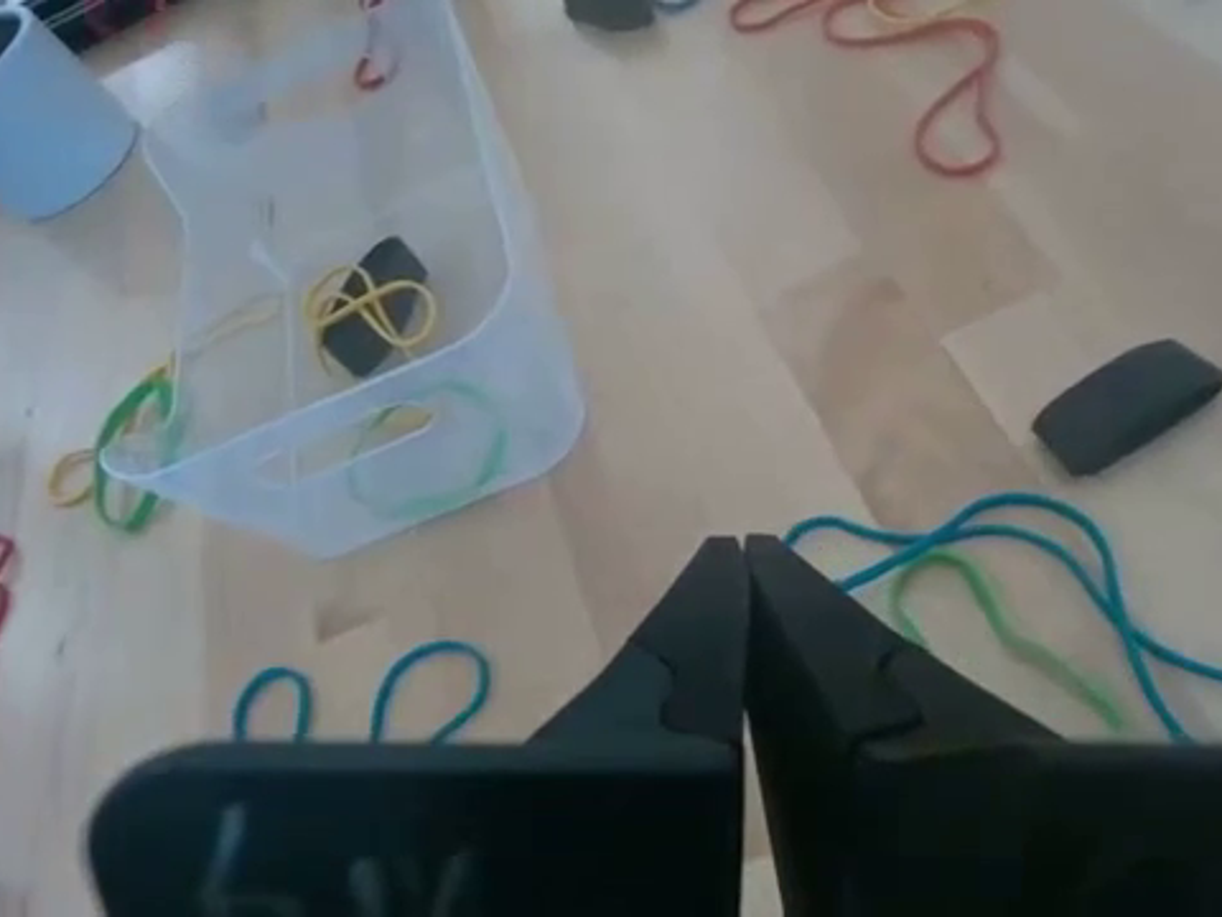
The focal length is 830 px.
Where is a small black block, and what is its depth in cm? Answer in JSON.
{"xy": [1144, 393], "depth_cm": 23.0}
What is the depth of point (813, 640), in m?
0.076
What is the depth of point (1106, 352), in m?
0.256
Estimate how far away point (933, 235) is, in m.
0.298
